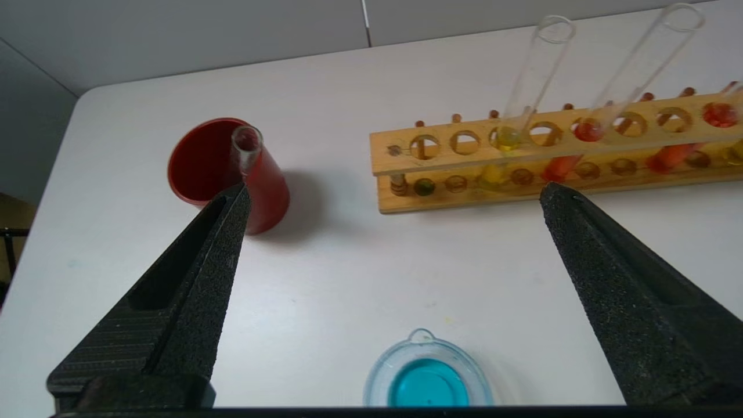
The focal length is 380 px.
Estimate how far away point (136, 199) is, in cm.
41.5
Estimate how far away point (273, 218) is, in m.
0.362
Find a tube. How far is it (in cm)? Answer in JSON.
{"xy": [680, 21], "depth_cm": 18.3}
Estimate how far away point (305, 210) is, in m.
0.380
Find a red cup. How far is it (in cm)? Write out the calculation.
Pixel: (202, 169)
Edge pixels: (178, 142), (289, 200)
Apparent span = √((289 - 178)² + (200 - 142)²) = 125 px
Physical span ≈ 11.0 cm
Depth = focal length · physical span / apparent span = 380 · 11.0 / 125 = 33.4 cm
